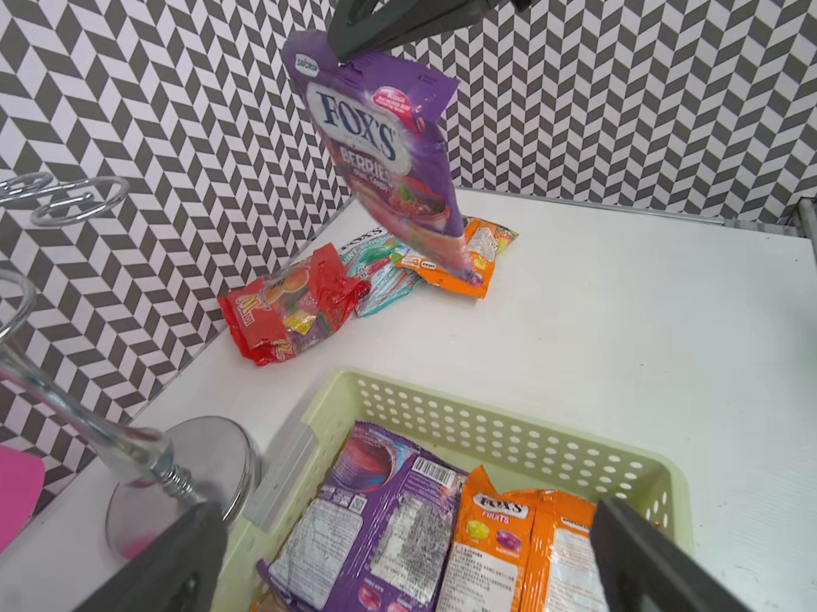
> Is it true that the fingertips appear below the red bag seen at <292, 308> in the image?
Yes.
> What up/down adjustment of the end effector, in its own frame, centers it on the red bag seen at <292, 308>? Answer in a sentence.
The up/down offset of the red bag seen at <292, 308> from the tool axis, in gripper coordinates, is 15.0 cm down.
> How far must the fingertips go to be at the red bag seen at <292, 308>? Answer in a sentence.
The straight-line distance between the gripper tips and the red bag seen at <292, 308> is 40.4 cm.
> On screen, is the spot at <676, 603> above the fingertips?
No.
